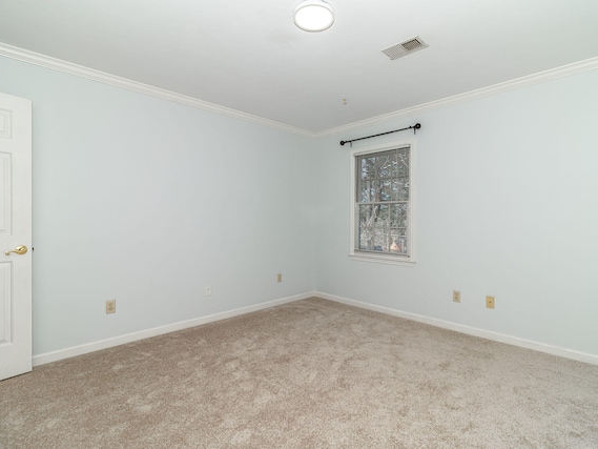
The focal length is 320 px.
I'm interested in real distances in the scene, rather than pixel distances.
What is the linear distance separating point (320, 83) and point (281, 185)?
5.52ft

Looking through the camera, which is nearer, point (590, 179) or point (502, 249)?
point (590, 179)

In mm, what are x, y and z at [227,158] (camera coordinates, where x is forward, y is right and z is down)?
(3907, -851, -795)

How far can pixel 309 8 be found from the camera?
6.38 feet

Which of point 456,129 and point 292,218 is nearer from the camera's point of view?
point 456,129

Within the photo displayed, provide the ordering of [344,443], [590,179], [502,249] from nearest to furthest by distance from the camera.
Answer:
[344,443], [590,179], [502,249]

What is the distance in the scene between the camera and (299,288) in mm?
4719

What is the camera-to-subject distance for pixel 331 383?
7.54 feet

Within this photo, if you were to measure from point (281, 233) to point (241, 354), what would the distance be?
1.97 metres

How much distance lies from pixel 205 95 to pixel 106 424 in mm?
2947

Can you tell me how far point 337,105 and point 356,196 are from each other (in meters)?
1.27

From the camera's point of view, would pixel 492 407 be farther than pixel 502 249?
No

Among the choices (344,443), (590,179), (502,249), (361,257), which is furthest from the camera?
(361,257)

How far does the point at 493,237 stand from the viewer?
10.2 ft

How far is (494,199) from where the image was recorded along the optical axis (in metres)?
3.11

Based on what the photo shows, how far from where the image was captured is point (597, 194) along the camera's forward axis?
2544 millimetres

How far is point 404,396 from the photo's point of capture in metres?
2.10

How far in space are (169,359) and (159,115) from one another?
235cm

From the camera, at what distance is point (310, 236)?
16.0 ft

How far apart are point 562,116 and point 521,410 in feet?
7.91

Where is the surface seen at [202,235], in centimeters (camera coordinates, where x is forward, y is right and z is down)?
(369, -108, 12)

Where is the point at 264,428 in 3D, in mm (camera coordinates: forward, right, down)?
(1816, -191, 1145)

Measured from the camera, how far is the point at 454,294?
338cm
